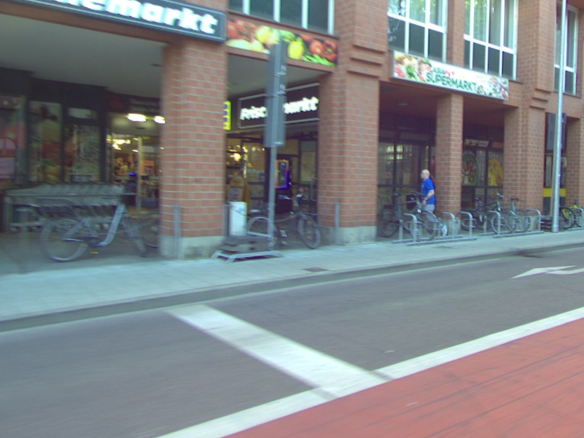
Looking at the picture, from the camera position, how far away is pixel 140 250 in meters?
9.83

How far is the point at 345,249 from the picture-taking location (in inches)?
415

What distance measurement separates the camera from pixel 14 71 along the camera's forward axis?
39.2 ft

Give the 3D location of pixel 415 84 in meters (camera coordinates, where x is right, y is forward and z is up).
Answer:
(3.08, 12.71, 3.21)

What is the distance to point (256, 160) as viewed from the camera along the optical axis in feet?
58.0

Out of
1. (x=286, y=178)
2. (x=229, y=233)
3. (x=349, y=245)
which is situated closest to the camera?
(x=229, y=233)

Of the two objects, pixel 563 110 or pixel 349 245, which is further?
pixel 563 110

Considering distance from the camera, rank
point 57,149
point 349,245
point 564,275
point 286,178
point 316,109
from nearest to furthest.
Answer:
1. point 564,275
2. point 349,245
3. point 316,109
4. point 57,149
5. point 286,178

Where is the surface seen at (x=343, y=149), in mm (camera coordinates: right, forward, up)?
(1123, 11215, 1449)

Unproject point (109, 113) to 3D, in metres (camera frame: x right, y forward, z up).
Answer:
(-5.38, 15.71, 3.04)

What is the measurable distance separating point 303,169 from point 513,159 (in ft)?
21.4

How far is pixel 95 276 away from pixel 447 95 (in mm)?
10042

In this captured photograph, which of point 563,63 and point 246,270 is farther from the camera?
point 563,63

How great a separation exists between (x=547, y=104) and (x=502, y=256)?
736 cm

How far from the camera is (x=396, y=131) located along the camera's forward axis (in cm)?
1790

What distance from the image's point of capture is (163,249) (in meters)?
9.53

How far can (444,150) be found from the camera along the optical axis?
45.5ft

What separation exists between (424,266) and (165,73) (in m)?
5.78

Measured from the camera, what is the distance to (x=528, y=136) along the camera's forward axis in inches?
612

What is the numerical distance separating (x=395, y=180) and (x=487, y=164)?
12.6ft

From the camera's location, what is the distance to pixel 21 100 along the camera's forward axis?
39.8ft

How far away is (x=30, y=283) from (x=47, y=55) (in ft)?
17.3

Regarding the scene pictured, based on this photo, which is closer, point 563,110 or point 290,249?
point 290,249
